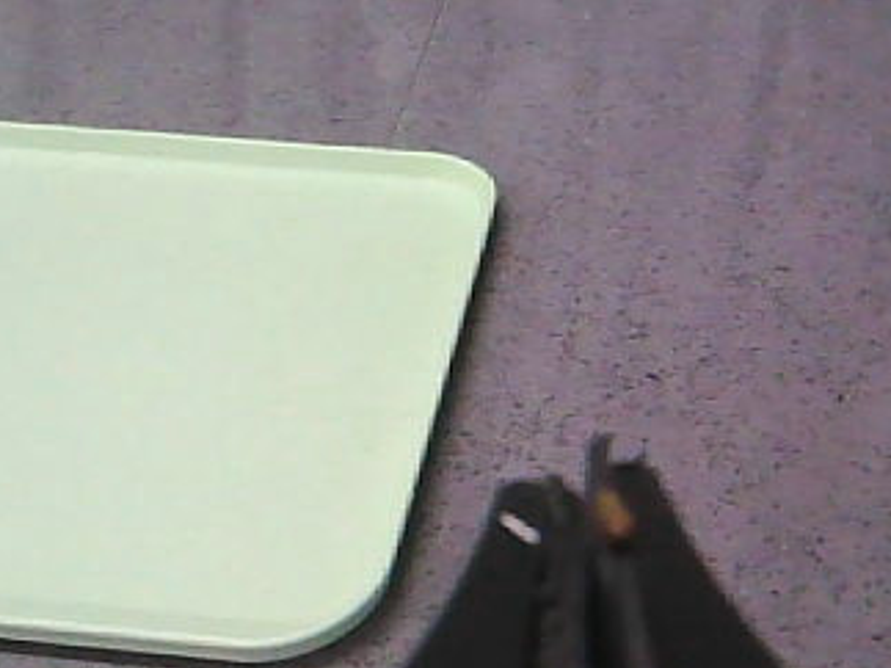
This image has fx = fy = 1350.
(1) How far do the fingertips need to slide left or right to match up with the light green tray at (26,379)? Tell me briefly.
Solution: Approximately 7.3 in left.
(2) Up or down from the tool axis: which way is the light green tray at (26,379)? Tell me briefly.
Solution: You'd move down.
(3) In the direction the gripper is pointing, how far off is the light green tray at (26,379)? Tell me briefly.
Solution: Something like 12.4 in.
